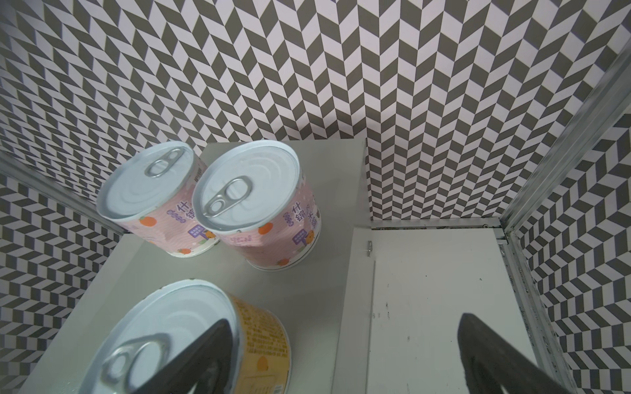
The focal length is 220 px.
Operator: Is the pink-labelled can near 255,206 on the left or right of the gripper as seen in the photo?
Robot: left
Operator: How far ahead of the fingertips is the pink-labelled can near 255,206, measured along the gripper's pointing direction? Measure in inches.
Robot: 2.4
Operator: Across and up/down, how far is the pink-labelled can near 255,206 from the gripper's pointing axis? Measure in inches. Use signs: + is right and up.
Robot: (-2.0, 1.0)
